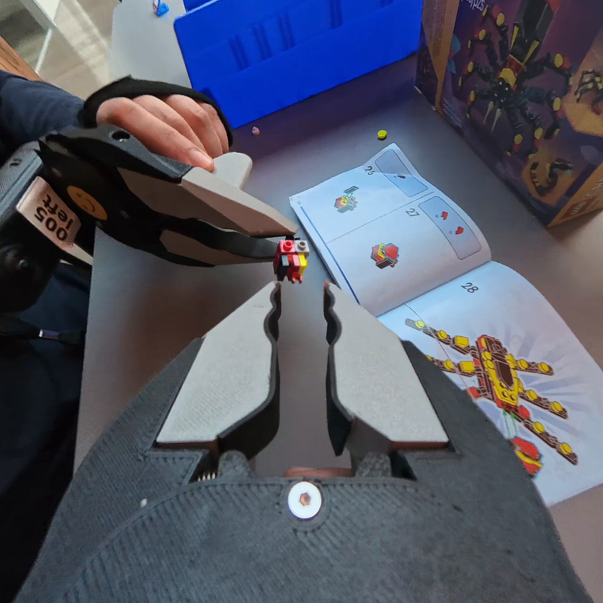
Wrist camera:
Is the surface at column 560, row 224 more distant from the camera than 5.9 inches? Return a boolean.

True

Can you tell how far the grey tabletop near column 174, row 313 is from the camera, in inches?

That's 10 inches.

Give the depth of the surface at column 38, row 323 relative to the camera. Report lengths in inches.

That's 11 inches.

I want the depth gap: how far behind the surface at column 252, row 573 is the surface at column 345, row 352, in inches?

Around 2 inches, I think.

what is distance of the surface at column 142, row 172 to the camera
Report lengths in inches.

That's 6 inches.

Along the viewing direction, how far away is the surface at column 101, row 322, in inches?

The depth is 10 inches.

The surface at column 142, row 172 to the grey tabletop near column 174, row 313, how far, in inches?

About 5 inches.

